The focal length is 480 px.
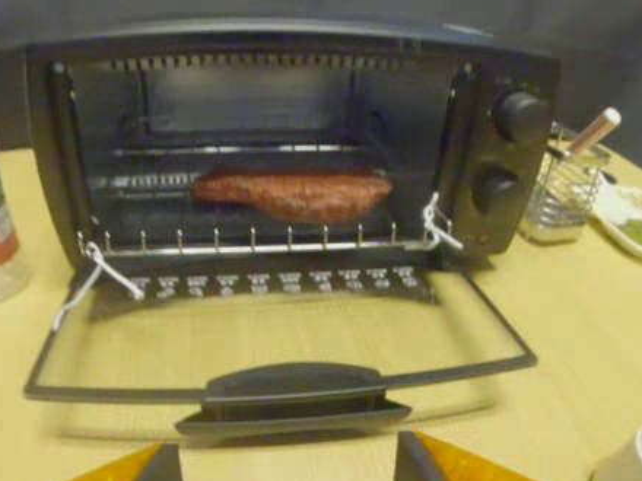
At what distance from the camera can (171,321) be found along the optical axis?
11.90 inches

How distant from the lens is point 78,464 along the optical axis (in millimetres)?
196

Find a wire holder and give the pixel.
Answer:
[563,182]

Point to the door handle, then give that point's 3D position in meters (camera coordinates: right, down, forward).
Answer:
(289, 392), at (-0.014, 0.082, 0.209)

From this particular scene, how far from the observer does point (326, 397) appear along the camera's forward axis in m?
0.210

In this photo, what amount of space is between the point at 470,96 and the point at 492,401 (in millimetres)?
223

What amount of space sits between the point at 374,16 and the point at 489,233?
38.9cm

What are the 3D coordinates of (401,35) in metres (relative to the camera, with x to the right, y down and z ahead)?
(0.051, -0.137, 0.249)

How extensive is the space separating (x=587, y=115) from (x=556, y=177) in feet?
1.479

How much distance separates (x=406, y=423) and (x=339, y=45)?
0.807ft

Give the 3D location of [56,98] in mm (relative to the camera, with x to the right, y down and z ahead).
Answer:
(-158, -100, 238)

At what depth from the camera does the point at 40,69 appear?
22.0 cm

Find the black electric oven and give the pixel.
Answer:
[285, 139]

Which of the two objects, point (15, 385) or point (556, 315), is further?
point (556, 315)

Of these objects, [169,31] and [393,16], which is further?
[393,16]

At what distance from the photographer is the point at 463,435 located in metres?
0.237

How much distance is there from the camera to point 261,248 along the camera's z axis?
334 mm

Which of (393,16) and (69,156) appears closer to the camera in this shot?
(69,156)

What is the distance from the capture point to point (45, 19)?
17.86 inches

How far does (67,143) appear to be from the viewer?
0.861ft
